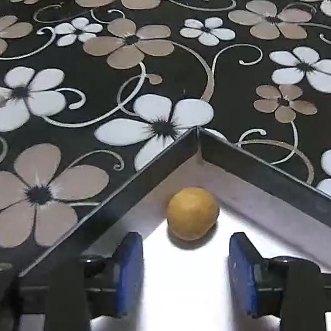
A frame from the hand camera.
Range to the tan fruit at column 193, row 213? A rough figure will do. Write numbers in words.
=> Seventeen centimetres
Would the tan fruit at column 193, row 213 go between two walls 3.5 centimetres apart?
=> Yes
